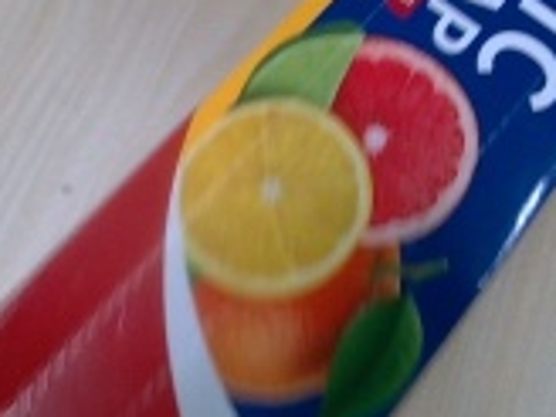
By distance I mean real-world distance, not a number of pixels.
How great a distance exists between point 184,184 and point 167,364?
27 mm

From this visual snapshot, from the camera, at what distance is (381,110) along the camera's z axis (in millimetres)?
120

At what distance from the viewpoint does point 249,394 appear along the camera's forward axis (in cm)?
10.7

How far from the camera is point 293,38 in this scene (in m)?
0.123

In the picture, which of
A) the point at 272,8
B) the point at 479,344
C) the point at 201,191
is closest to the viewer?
the point at 201,191

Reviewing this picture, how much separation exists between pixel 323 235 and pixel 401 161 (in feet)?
0.058

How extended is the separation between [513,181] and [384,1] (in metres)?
0.036

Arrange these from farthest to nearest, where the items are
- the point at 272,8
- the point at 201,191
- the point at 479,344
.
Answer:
the point at 272,8, the point at 479,344, the point at 201,191

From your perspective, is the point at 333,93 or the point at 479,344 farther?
the point at 479,344

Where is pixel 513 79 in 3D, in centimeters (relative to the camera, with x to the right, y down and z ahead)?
(3.8, -2.1, 12.7)

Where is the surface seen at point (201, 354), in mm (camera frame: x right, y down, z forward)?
(-11, 21, 107)

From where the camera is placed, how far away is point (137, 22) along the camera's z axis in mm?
257

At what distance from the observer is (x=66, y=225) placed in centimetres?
23.2

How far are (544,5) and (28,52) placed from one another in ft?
0.580

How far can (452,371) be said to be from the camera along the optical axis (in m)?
0.240

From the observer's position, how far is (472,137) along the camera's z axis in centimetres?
12.3

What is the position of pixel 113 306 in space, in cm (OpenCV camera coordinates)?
(-2.4, 1.4, 10.7)

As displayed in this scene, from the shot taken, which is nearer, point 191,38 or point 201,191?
point 201,191

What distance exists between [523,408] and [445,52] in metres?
0.150

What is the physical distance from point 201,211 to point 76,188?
13.6 cm

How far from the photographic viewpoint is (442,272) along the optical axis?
0.387 ft

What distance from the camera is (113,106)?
0.808ft
